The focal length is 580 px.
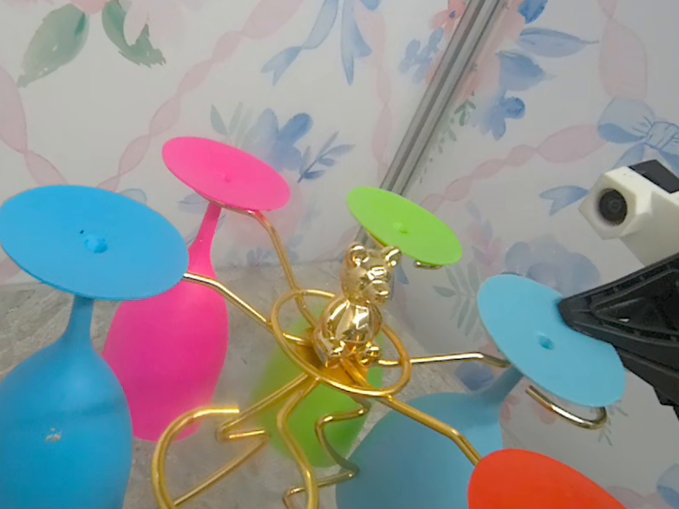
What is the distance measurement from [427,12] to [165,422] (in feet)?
2.182

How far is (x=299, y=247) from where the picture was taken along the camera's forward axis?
3.087ft

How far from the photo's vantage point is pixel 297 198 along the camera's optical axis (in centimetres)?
87.4

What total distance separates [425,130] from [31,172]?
1.929ft

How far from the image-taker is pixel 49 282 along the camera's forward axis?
190 millimetres

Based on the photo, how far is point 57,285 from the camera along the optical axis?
19.0 cm

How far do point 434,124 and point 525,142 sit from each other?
14.1cm

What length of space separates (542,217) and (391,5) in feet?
1.093

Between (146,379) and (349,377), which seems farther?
(146,379)

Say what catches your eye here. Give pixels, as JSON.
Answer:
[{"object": "wine glass rack", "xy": [356, 313]}]

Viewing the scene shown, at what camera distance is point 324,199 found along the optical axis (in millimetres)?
916

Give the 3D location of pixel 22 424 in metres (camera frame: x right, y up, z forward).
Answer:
(-0.134, -0.068, 0.226)

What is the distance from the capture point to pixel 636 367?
0.321 m

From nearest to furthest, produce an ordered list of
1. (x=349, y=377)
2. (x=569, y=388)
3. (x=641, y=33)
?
1. (x=349, y=377)
2. (x=569, y=388)
3. (x=641, y=33)

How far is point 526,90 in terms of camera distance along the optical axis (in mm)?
856

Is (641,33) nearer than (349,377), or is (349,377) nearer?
(349,377)

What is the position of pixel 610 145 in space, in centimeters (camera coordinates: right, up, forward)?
(32.3, 12.4, 78.8)

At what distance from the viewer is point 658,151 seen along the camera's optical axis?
2.470ft
